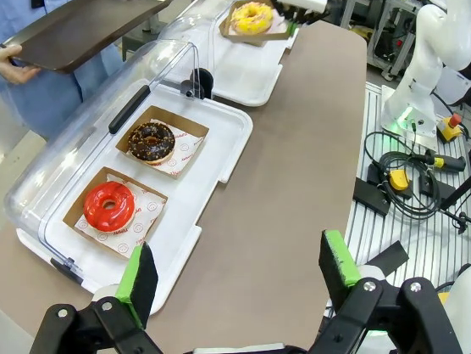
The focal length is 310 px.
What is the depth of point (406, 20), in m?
2.01
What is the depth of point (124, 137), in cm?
58.8
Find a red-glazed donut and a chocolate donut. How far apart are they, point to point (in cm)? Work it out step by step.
Red-glazed donut: at (109, 205), depth ≈ 50.9 cm
Chocolate donut: at (152, 141), depth ≈ 58.9 cm
Gap across the image ≈ 12.9 cm
Depth gap = 58.9 − 50.9 = 8.0 cm
Straight-line distance = √(gap across the image² + depth gap²) = √(12.9² + 8.0²) = 15.2 cm
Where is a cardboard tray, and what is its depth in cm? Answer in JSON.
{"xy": [154, 112], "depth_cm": 63.8}
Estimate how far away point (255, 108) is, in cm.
69.8
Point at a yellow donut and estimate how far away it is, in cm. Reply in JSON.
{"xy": [252, 18], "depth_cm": 61.6}
